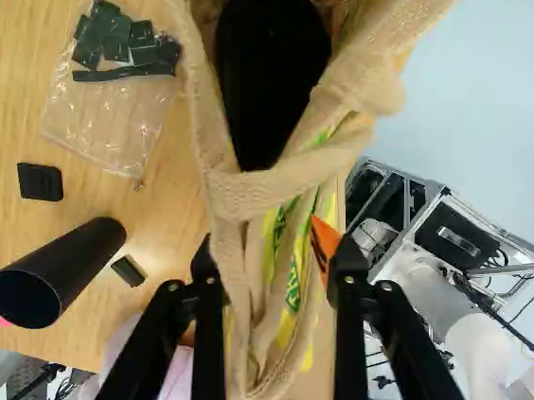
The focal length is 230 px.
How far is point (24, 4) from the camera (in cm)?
30.7
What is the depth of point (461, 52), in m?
0.999
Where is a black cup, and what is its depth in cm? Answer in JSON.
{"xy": [33, 290], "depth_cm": 29.0}
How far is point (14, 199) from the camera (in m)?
0.371
